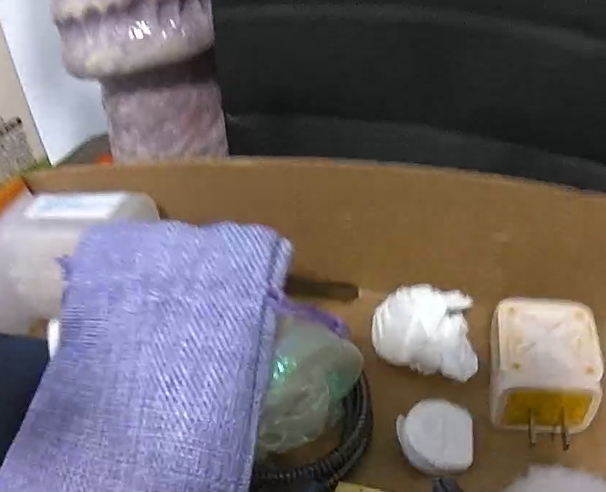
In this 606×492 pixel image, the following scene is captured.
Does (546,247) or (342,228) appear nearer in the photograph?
(546,247)

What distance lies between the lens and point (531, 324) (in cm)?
18.6

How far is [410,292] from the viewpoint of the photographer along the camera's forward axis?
0.215 metres

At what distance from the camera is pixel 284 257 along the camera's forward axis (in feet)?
0.587

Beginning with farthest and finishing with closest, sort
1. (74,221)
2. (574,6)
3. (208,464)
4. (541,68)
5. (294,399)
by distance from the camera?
1. (74,221)
2. (541,68)
3. (574,6)
4. (294,399)
5. (208,464)

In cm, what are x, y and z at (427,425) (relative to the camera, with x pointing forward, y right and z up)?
(18.1, 4.4, -6.4)

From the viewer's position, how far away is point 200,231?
7.40 inches

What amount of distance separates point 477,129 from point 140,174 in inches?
6.34

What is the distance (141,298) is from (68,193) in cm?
12.4

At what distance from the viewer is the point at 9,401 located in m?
0.194

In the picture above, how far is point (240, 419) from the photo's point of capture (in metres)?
0.146

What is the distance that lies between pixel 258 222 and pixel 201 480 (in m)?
0.135

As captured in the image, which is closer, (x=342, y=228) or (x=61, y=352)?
(x=61, y=352)

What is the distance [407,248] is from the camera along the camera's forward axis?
0.758 feet

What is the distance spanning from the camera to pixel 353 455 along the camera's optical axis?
0.179 m

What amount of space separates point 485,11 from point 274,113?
0.123 m

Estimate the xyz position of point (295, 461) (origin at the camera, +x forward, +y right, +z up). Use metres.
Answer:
(0.175, -0.004, -0.074)

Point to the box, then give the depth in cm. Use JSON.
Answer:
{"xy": [344, 202], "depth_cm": 22.8}
